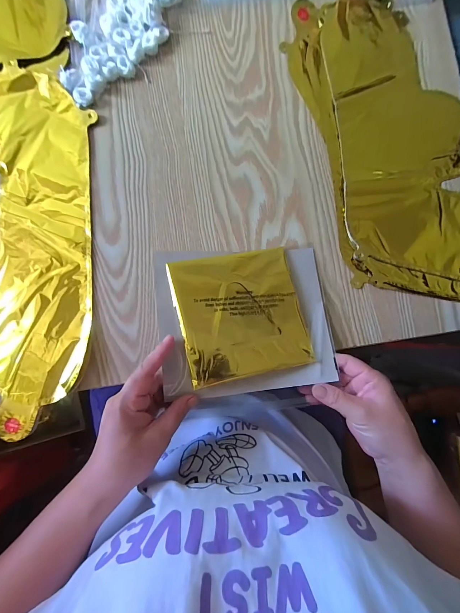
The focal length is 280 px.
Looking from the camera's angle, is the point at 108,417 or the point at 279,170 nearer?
the point at 108,417

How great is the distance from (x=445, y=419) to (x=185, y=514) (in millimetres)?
694

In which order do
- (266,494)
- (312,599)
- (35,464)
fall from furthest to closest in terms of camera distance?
1. (35,464)
2. (266,494)
3. (312,599)

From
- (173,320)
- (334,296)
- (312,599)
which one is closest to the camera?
(312,599)

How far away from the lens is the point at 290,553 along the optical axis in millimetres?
176

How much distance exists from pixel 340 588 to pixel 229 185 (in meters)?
0.39

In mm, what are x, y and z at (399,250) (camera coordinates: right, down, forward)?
(220, -70, 362)

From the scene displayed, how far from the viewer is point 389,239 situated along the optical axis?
1.202 ft

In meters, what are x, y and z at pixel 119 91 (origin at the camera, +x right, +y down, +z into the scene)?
(-0.138, -0.268, 0.379)

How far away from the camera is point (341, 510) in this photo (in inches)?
8.12

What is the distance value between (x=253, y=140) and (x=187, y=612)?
450 mm

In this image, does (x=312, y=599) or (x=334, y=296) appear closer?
(x=312, y=599)

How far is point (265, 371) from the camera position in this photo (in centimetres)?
30.3

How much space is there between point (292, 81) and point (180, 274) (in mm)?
313

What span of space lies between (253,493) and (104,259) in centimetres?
29.0

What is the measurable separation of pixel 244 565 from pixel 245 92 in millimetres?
499

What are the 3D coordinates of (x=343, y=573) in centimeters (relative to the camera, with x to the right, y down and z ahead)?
(7.1, 16.7, 16.3)

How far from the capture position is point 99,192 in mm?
353

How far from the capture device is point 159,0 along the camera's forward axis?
38.8 centimetres

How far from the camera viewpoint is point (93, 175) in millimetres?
356

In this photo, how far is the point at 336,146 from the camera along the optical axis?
382mm

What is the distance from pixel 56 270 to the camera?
13.04 inches
